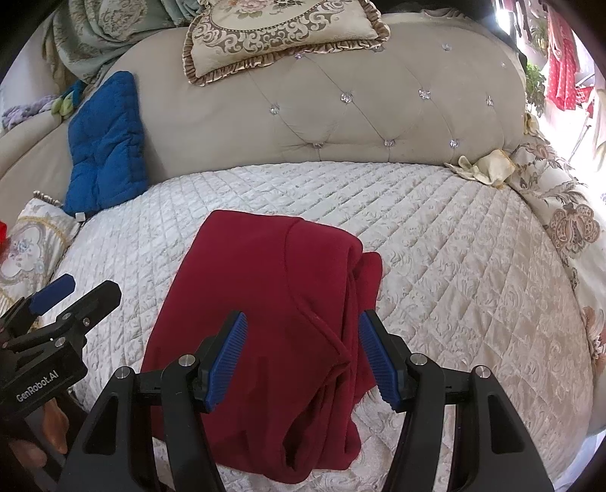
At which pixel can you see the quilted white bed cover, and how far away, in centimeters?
[455,246], 25.3 centimeters

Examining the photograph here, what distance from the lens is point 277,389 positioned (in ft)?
0.39

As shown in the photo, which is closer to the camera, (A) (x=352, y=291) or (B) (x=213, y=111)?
(A) (x=352, y=291)

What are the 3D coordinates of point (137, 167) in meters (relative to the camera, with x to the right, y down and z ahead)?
(-0.486, -0.253, 0.516)

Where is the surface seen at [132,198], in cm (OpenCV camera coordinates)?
(-50.2, -16.3, 53.2)

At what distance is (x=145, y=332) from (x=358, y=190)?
37.7cm

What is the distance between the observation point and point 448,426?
0.12 metres

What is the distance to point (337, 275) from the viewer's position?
171 mm

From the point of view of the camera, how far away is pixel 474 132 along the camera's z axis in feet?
1.15

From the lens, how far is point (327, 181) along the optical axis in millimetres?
402

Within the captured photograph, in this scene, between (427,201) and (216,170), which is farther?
(216,170)

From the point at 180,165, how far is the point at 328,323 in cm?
65.4

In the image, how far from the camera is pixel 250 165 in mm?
525

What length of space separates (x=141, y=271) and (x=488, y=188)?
65.4cm

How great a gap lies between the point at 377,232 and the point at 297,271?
0.16 meters

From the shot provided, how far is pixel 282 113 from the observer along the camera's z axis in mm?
429

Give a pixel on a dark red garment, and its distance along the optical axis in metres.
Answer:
(273, 303), 0.163 metres

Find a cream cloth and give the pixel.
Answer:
(480,166)

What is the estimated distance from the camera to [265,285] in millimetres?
177
